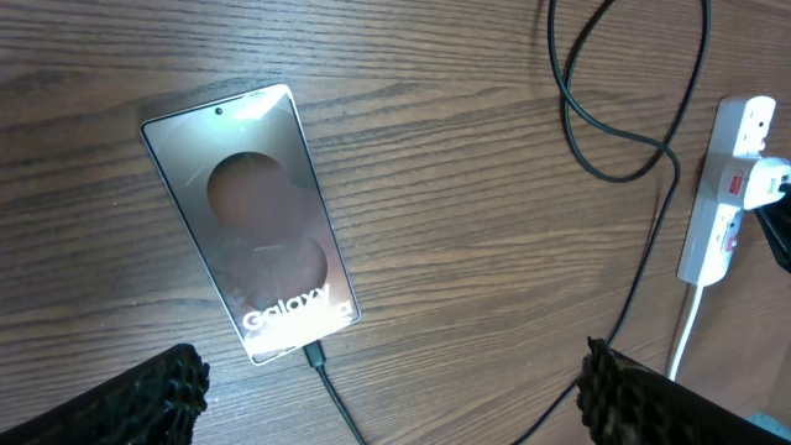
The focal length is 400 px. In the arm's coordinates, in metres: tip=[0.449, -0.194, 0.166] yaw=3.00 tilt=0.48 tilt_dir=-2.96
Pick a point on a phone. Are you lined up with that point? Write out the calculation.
Phone: at (226, 146)
Where the gripper would land: (271, 201)
Gap right in the image ≈ -0.021 m
Gap up in the image ≈ 0.034 m
Image right, in the arm's axes = (cos(yaw), sin(yaw)) = (cos(3.00), sin(3.00)) = (-0.990, 0.141)
Image up, in the arm's axes = (-sin(yaw), cos(yaw)) = (-0.141, -0.990)
Move = gap right * image right + gap up * image up = -0.021 * (-0.990, 0.141) + 0.034 * (-0.141, -0.990) = (0.016, -0.037) m
Target = tip + move = (0.449, -0.194) + (0.016, -0.037) = (0.465, -0.231) m
Length of the move = sqrt(0.016^2 + (-0.037)^2) = 0.040 m
Lined up (within 0.02 m)? 0.040 >= 0.02, so no
